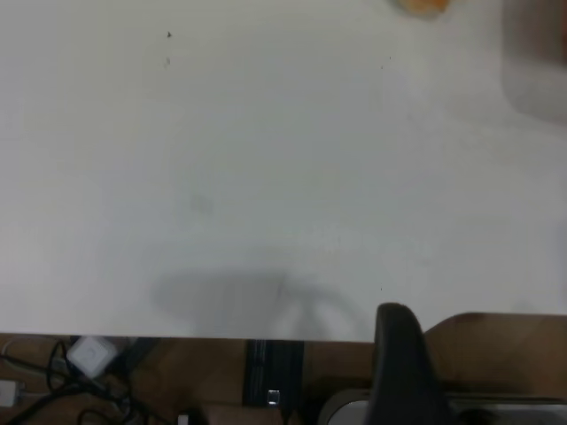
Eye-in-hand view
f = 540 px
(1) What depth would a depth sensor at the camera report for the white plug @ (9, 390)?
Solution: roughly 105.0 cm
